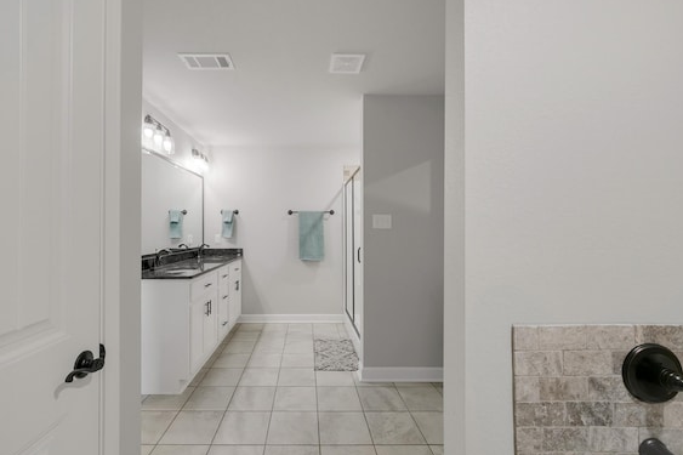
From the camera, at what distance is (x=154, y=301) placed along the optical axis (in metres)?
2.74

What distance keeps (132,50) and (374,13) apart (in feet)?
4.59

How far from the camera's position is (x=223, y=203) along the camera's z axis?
16.6 feet

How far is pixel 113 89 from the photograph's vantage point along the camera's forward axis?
97 centimetres

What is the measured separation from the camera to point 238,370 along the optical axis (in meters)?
3.32

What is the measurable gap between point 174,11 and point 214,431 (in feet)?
8.12

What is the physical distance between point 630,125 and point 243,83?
2.68m

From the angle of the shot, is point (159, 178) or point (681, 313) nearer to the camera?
point (681, 313)

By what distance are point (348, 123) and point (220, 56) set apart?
1876 mm

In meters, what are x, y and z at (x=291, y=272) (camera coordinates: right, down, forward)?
(-0.71, 0.63, 5.15)

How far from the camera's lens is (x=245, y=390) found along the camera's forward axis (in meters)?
2.91

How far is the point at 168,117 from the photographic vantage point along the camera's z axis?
3.75 meters

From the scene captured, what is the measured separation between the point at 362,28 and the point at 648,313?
78.6 inches

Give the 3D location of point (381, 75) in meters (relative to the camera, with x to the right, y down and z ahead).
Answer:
(0.31, -1.18, 2.86)

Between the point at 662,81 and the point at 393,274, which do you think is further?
the point at 393,274

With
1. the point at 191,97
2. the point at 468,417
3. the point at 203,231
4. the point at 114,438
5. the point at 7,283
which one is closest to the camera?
the point at 7,283

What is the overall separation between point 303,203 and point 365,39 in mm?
3062

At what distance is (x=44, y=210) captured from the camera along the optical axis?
75 cm

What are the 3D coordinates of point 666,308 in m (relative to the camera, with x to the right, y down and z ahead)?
(0.73, 0.18, 0.86)

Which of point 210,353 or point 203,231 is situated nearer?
point 210,353

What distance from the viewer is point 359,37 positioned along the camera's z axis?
89.8 inches

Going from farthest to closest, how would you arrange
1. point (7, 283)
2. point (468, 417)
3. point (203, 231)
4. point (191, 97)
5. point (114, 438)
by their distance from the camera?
1. point (203, 231)
2. point (191, 97)
3. point (114, 438)
4. point (468, 417)
5. point (7, 283)

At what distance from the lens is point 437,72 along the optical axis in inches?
111
